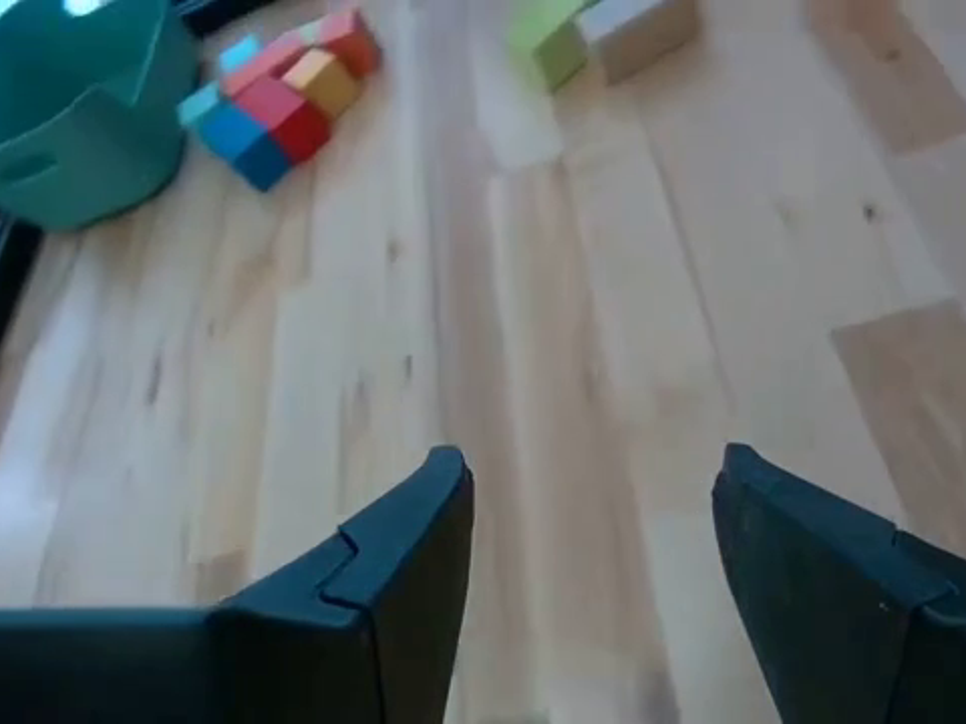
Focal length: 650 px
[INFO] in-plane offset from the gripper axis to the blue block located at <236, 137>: left by 19.8cm / up by 5.3cm
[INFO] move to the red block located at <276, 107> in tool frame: left by 17.2cm / up by 7.1cm / forward by 34.5cm
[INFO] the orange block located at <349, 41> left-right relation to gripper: left
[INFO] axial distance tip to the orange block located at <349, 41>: 37.6cm
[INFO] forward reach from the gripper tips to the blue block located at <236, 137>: 33.7cm
